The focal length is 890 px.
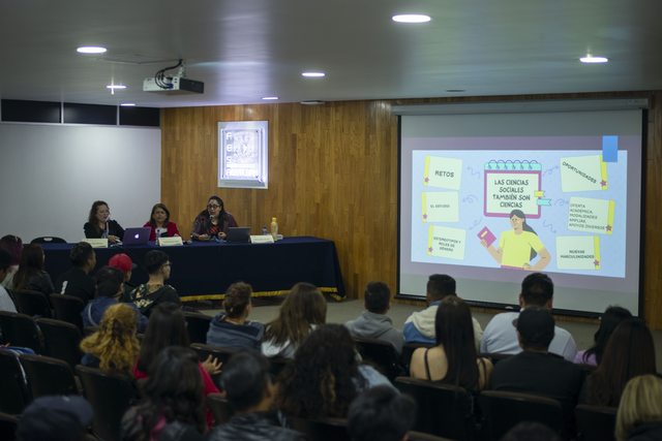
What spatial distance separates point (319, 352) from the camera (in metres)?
3.50

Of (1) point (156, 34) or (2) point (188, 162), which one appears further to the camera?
(2) point (188, 162)

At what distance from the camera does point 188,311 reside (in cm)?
661

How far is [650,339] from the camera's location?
3936 millimetres

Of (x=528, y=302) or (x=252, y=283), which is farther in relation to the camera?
(x=252, y=283)

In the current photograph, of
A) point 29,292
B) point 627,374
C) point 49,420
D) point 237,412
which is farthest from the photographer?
point 29,292

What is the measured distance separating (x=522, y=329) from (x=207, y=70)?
17.2ft

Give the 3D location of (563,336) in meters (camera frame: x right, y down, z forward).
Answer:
(1.29, 0.64, 4.92)

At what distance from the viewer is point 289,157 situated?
1289cm

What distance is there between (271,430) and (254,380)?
0.18 metres

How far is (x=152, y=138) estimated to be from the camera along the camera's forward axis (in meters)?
14.5

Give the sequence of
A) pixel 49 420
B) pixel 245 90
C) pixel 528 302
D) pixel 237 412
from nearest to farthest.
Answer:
pixel 49 420
pixel 237 412
pixel 528 302
pixel 245 90

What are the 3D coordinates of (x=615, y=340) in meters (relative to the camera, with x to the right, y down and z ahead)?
(1.26, 0.53, 3.93)

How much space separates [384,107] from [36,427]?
32.4ft

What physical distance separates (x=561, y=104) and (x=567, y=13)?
5.09m

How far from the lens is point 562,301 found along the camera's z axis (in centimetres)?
1052

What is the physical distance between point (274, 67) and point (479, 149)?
3651 mm

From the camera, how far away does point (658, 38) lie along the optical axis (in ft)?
20.2

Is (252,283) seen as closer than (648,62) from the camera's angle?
No

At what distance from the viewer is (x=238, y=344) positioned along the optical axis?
521cm

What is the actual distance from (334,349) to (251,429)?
809mm

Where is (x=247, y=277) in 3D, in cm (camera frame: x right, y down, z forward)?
(-105, 72, 1125)

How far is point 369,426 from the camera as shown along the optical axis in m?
2.50
